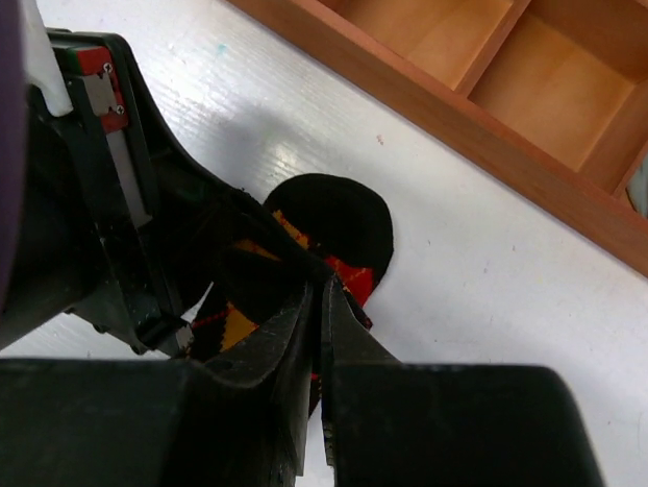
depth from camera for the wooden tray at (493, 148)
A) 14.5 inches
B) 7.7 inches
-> B
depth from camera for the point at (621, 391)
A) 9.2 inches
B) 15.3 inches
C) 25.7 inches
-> A
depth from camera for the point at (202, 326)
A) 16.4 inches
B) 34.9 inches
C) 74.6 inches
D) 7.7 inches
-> D
